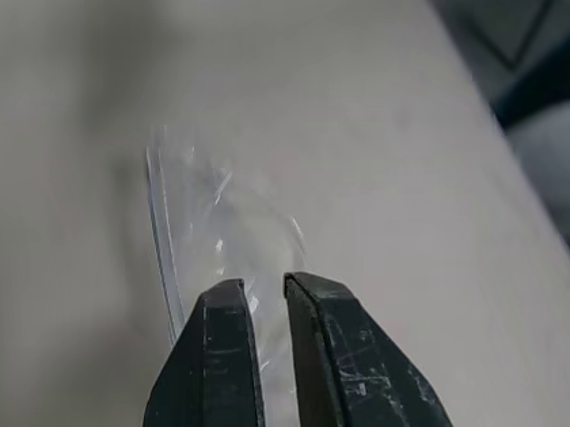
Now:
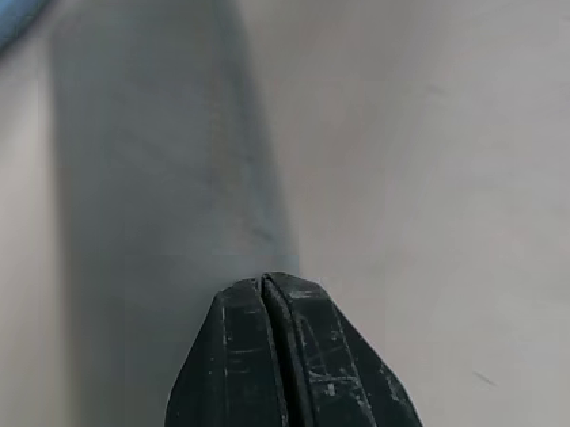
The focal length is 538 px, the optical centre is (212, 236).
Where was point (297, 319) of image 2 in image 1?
on the gripper
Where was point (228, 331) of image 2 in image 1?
on the gripper
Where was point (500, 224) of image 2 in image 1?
out of view
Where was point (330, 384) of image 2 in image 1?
on the gripper
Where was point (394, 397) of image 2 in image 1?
on the gripper
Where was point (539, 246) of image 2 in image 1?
out of view
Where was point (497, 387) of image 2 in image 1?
out of view
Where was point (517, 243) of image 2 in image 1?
out of view
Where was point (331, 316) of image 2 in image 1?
on the gripper
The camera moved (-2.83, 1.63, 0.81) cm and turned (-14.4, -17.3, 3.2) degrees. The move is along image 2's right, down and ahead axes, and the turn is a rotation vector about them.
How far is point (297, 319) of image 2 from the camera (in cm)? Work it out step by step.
Match in image 1: it moves with the camera, so can't triangulate
Estimated depth ≈ 7.5 cm
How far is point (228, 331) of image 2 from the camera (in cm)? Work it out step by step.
Match in image 1: it moves with the camera, so can't triangulate
Estimated depth ≈ 7.4 cm
